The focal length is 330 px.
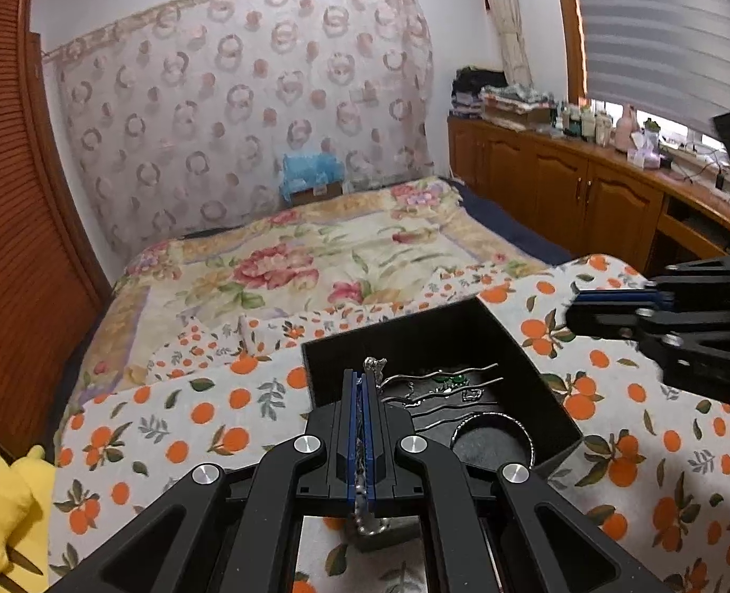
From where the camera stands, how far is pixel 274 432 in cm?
21.5

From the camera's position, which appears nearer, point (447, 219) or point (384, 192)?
point (447, 219)

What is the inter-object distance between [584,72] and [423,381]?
2.030 meters

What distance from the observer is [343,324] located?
0.698m

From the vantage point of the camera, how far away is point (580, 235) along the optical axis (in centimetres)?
124.8

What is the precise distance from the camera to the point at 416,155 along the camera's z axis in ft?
6.440

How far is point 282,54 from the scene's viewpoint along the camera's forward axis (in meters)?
1.430

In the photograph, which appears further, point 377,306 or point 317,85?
point 317,85

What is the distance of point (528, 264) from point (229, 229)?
1.120 metres

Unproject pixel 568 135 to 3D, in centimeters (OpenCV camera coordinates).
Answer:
(105.8, -83.7, 129.4)

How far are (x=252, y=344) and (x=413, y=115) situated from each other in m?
1.809

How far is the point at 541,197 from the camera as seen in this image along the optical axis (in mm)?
1421

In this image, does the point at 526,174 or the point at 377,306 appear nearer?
the point at 377,306

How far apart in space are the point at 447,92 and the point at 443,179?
964 mm

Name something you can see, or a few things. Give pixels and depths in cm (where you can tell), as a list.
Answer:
- bangle (492,434)
- silver chain (359,493)
- floral quilt (318,257): 100.1 cm

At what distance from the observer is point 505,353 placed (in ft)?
0.646

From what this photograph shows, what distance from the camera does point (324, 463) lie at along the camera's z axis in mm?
75

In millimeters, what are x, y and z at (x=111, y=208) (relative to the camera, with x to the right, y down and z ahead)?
(-1570, -554, 1512)
